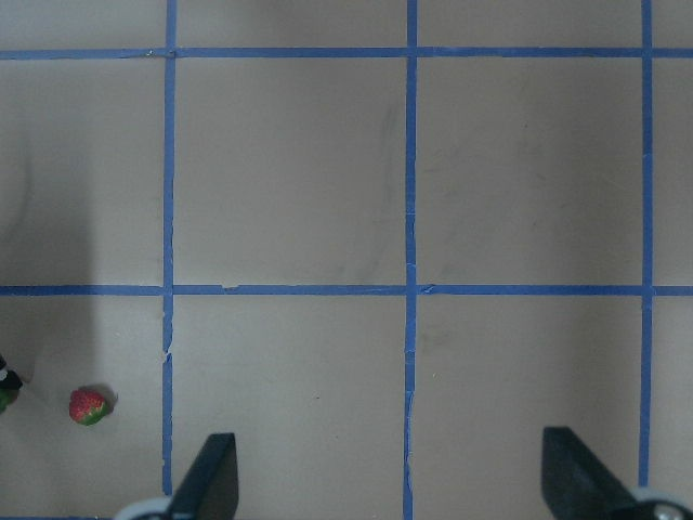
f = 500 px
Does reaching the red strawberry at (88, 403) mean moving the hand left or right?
Left.
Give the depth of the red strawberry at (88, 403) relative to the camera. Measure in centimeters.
Roughly 48.7 cm.
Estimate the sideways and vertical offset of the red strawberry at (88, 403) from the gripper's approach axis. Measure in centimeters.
Left: 26.8 cm, then down: 11.4 cm.
